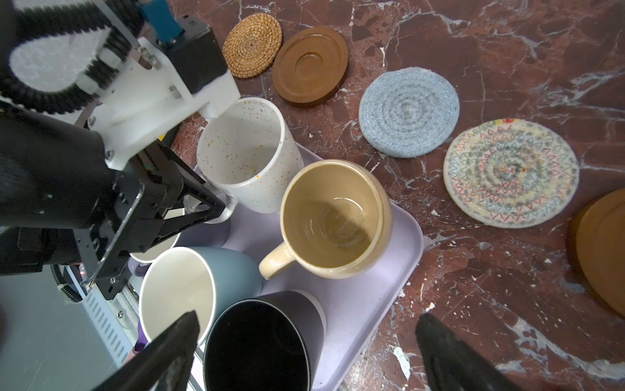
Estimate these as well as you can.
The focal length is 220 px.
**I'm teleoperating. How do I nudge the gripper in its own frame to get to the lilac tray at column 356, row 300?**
Right by 6.0 centimeters, down by 11.6 centimeters, forward by 10.6 centimeters

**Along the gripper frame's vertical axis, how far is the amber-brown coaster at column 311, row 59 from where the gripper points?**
Up by 11.0 centimeters

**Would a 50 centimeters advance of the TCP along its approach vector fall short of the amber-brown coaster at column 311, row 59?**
No

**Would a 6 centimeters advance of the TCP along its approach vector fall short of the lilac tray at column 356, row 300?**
Yes

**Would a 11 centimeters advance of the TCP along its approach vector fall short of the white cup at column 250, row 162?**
Yes

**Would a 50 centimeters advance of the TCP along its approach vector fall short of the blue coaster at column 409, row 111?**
No

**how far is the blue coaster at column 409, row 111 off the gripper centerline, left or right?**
Right by 12.5 centimeters

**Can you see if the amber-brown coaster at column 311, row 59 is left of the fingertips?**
No

